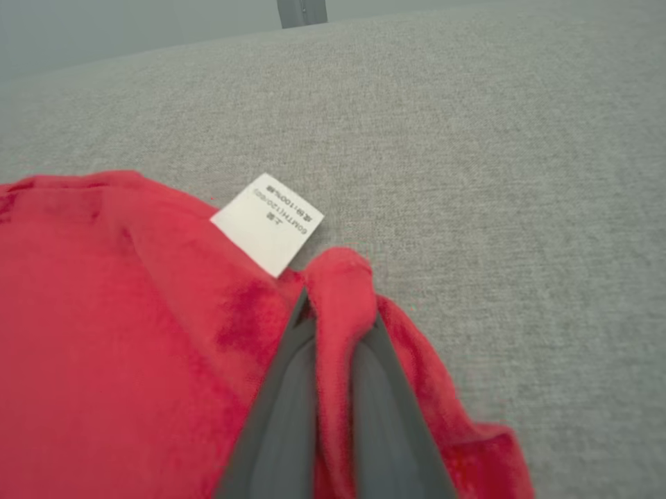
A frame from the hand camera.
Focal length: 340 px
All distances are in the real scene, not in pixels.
The straight-line distance between the point at (545, 138) and the point at (162, 39) is 24.7 inches.
The point at (545, 138) sits 5.6 inches from the camera.
distance from the point at (395, 37) to the point at (202, 60) is roughly 5.3 inches
The point at (395, 37) appears at a camera distance of 8.7 inches.
Checking the point at (477, 451) against the point at (202, 60), the farther from the camera turns out to be the point at (202, 60).
From the lens, the point at (352, 109) is about 6.6 inches away.
Of the point at (162, 39) and the point at (658, 342), the one nearer the lens is the point at (658, 342).
